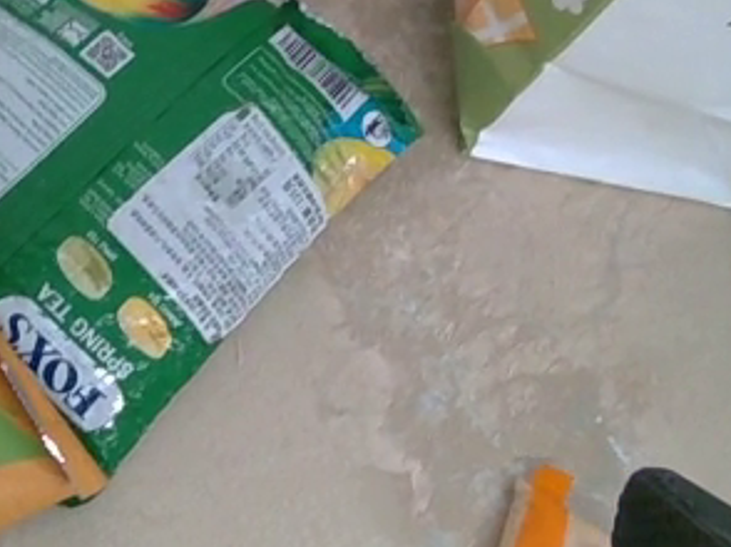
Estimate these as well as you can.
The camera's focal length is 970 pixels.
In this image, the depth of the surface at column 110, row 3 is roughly 0.281 m.
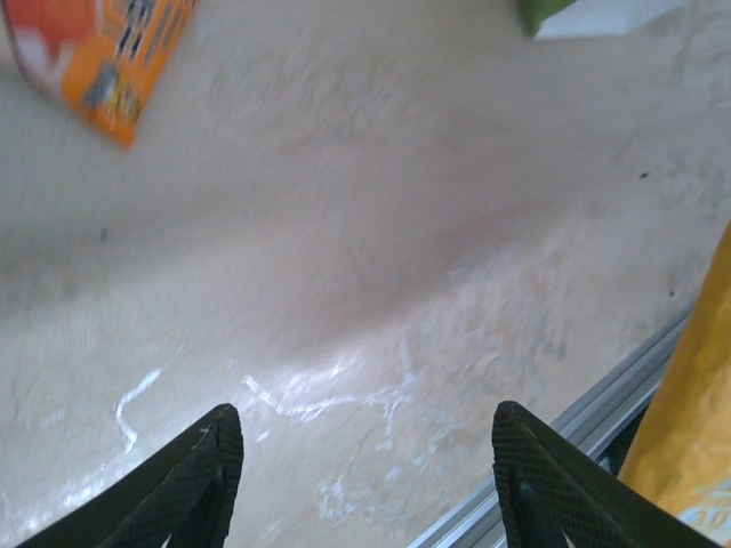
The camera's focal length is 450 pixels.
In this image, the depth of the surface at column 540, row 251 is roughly 0.277 m.
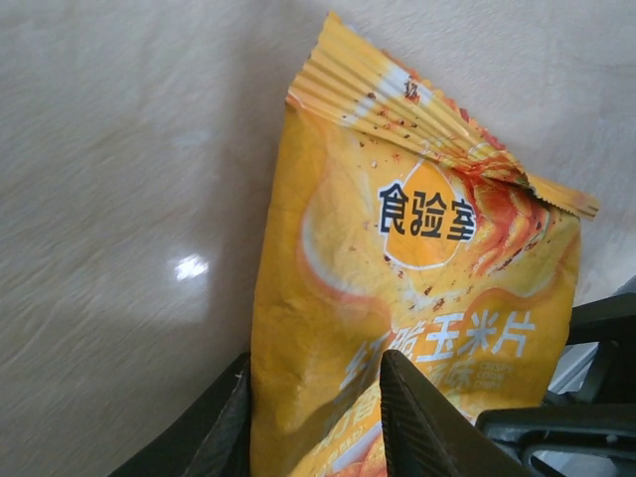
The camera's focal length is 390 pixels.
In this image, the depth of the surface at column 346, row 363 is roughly 0.083 m.
